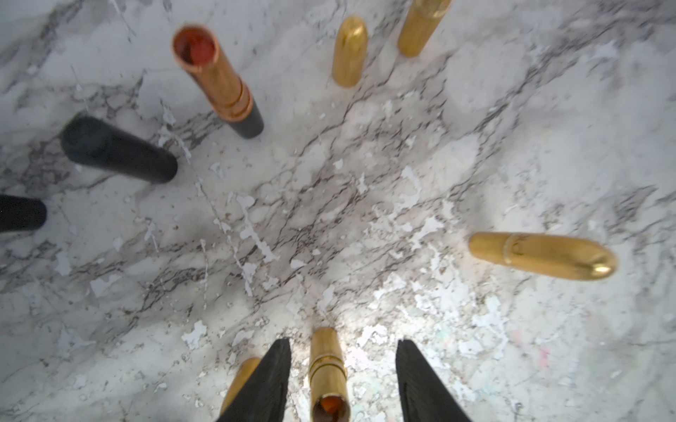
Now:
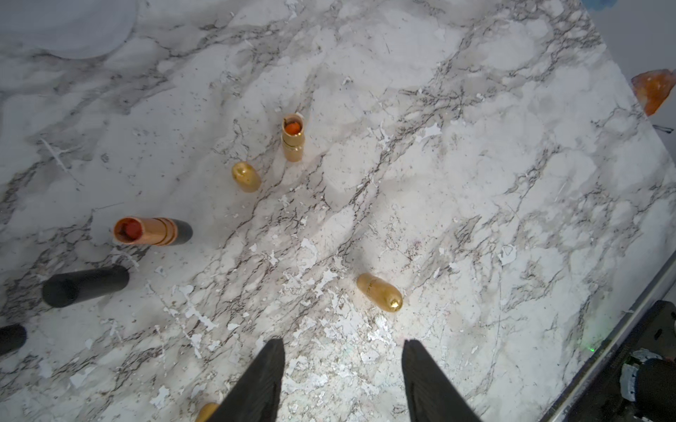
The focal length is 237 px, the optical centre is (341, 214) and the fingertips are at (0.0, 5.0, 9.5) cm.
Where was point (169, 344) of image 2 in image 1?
[215, 268]
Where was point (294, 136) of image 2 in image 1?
out of view
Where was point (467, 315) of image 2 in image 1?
[613, 324]
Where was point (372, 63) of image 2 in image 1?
out of view
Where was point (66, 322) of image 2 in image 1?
[95, 210]
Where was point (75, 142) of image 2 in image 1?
out of view
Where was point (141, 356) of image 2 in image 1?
[178, 275]
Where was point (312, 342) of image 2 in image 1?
[397, 310]
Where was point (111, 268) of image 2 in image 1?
[156, 148]
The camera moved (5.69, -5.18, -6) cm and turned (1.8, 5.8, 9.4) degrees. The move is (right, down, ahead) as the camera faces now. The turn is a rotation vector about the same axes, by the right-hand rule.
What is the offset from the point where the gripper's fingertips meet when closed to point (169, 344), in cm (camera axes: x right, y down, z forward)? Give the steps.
Same point in image 1: (215, 268)
Lens distortion: small, but non-square pixels can throw off triangulation
Depth by eye ≈ 19.5 cm
Right of the camera ≈ -14.1 cm
Down from the camera ≈ 10.0 cm
Offset = (right, down, depth) − fingertips = (-14.1, 10.0, 19.5) − (0.0, 5.0, 9.5) = (-14.1, 5.0, 10.0) cm
Would the fingertips close on that exact spot? no
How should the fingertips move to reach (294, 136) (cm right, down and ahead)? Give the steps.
Same point in image 1: out of view, so can't triangulate
Depth by eye ≈ 16.9 cm
Right of the camera ≈ -3.3 cm
Down from the camera ≈ -5.3 cm
Offset = (right, down, depth) − fingertips = (-3.3, -5.3, 16.9) − (0.0, 5.0, 9.5) = (-3.3, -10.3, 7.4) cm
Would the fingertips close on that exact spot? no
